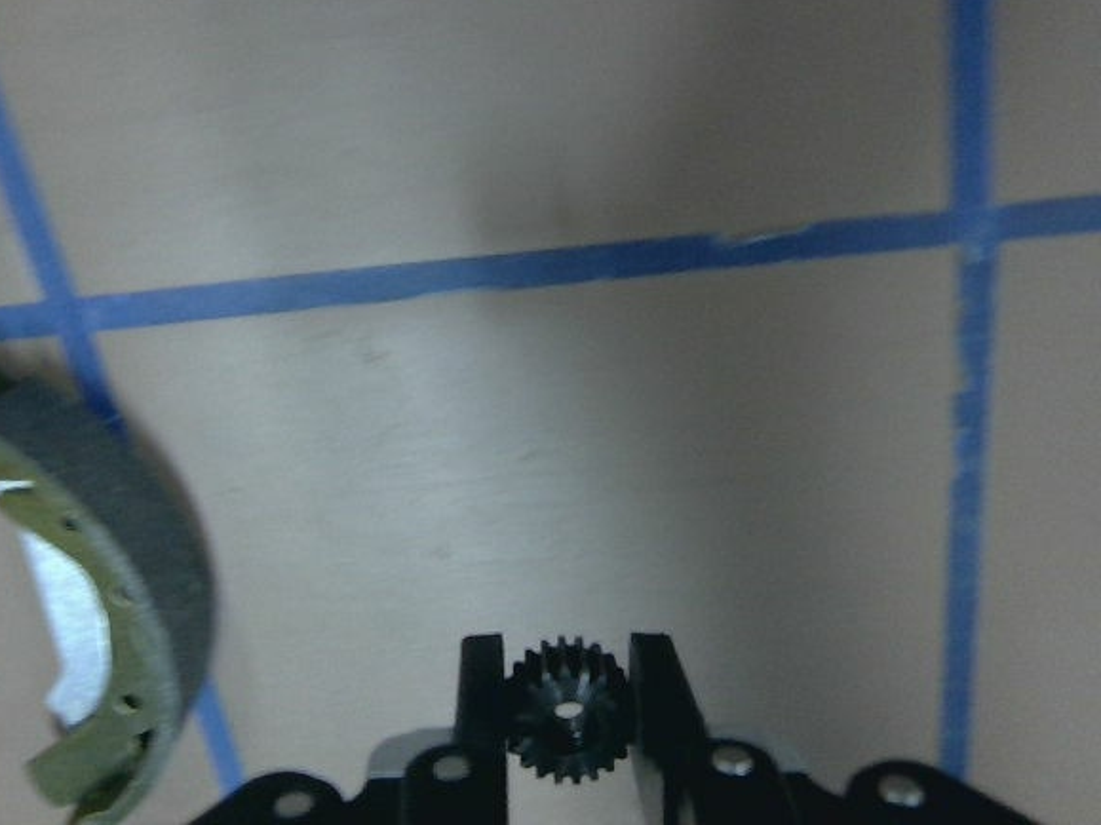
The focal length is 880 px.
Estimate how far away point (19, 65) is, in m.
0.217
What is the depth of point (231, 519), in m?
0.266
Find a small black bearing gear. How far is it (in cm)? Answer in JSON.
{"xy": [571, 730], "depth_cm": 12.3}
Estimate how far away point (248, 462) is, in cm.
25.8
